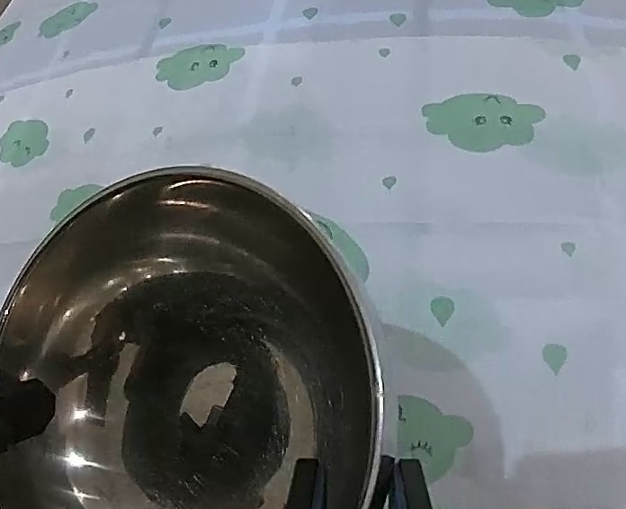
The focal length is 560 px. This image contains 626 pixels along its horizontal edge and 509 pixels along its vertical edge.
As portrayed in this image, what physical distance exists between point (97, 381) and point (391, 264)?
15.8 centimetres

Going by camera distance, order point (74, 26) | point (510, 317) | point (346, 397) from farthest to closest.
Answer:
point (74, 26)
point (510, 317)
point (346, 397)

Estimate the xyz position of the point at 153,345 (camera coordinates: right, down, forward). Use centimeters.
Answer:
(-5.1, 2.8, 16.8)

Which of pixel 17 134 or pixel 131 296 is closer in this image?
pixel 131 296

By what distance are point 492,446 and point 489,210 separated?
0.391ft

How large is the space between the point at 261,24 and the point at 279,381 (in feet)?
1.01

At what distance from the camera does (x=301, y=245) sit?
0.14m

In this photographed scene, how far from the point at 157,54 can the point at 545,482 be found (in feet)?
1.27

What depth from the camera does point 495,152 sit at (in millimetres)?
289

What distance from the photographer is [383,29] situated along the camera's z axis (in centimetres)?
35.3

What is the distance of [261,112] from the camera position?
1.122ft

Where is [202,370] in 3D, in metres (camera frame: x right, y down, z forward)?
(-0.035, 0.036, 0.167)

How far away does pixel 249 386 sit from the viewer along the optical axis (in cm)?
16.3

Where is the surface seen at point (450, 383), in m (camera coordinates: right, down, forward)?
(0.062, 0.058, 0.241)

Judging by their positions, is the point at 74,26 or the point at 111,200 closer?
the point at 111,200

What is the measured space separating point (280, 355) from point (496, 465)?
12.4cm

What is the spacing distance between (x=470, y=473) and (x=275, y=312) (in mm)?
128

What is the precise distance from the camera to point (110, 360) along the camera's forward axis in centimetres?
16.7

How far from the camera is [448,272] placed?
265 mm

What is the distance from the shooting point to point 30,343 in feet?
0.52

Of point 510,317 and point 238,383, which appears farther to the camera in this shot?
point 510,317

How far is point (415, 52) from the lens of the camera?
13.22 inches

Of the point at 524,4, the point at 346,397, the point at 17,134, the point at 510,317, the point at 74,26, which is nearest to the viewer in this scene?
the point at 346,397
